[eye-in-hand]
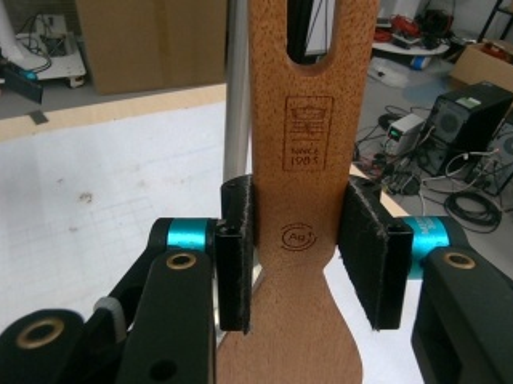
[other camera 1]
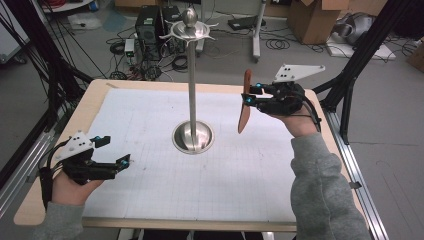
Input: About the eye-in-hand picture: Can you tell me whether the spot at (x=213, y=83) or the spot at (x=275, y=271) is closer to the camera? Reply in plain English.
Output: Checking the spot at (x=213, y=83) against the spot at (x=275, y=271), the one with less depth is the spot at (x=275, y=271).
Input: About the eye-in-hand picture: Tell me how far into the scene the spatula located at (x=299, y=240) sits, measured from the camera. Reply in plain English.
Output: The distance between the camera and the spatula located at (x=299, y=240) comes out to 0.10 m.
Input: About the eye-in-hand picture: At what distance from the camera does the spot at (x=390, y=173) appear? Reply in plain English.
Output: The estimated depth of the spot at (x=390, y=173) from the camera is 1.63 m.
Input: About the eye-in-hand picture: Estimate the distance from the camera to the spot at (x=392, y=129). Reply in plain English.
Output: In camera coordinates, the spot at (x=392, y=129) has a depth of 1.66 m.
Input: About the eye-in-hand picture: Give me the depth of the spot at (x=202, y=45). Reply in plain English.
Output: From the lens, the spot at (x=202, y=45) is about 2.00 m away.
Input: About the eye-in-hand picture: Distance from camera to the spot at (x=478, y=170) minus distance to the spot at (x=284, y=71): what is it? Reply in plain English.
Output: How much farther the spot at (x=478, y=170) is than the spot at (x=284, y=71) from the camera: 1.42 m.
